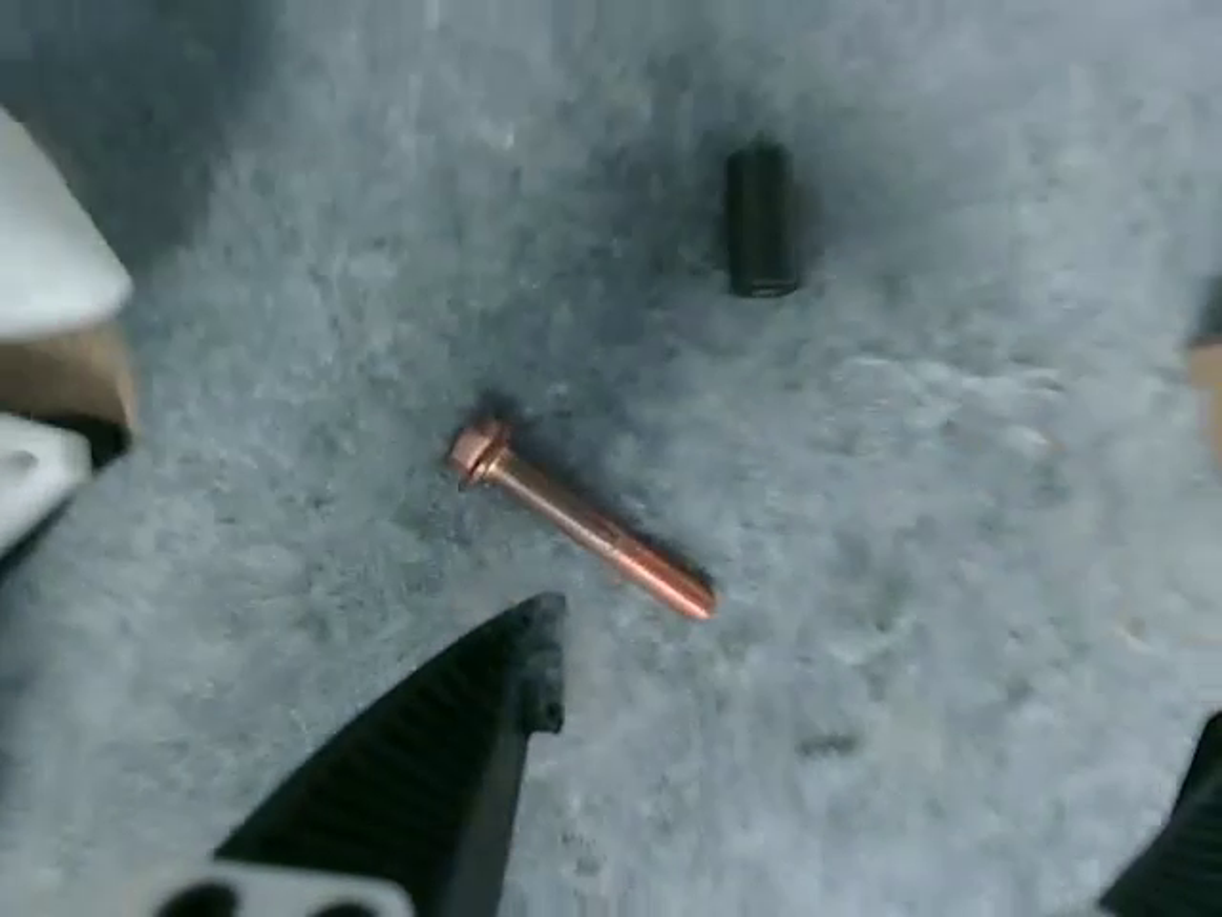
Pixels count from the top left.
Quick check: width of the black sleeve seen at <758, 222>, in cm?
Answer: 1.7 centimetres
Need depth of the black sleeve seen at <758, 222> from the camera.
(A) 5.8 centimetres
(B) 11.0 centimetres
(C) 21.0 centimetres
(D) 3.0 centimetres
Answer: (C) 21.0 centimetres
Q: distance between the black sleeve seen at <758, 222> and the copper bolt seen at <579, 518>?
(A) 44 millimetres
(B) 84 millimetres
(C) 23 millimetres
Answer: (B) 84 millimetres
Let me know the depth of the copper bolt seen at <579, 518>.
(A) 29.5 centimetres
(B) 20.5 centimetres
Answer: (B) 20.5 centimetres
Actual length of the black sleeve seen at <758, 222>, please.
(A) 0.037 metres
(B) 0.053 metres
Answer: (A) 0.037 metres
